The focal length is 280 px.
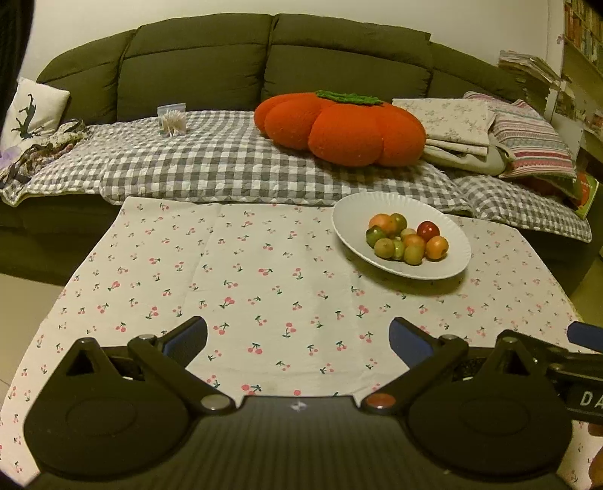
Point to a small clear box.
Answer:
(172, 119)

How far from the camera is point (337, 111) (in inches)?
17.86

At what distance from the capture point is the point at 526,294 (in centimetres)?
33.9

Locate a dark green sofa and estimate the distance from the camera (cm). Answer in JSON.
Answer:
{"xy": [200, 64], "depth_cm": 77.7}

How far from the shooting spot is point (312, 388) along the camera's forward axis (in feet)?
0.764

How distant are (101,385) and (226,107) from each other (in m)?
0.964

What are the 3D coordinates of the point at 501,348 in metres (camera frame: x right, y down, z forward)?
(0.069, 0.032, 0.072)

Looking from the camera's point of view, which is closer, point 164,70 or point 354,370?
point 354,370

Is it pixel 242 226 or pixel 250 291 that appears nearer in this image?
pixel 250 291

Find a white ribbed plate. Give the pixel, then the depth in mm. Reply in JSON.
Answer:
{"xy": [351, 222], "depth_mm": 406}

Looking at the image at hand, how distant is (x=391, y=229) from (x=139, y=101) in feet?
3.215

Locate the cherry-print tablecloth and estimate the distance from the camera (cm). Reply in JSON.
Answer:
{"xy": [245, 271], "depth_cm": 34.7}

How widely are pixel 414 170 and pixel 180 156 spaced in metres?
0.468

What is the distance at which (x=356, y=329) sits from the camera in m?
0.289

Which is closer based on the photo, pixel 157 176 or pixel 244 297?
pixel 244 297

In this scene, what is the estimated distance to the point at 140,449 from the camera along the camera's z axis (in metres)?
0.039

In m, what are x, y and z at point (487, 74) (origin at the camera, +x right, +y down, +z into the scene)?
(0.788, -0.743, 0.788)

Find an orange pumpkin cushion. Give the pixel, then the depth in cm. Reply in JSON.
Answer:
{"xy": [339, 124], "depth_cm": 43.7}

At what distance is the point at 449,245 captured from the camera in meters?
0.382

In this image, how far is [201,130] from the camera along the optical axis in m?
0.610

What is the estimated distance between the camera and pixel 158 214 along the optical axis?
43.2 centimetres

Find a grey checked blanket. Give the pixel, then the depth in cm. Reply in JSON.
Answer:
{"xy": [211, 166], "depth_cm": 46.3}

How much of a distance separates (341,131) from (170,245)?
0.324m
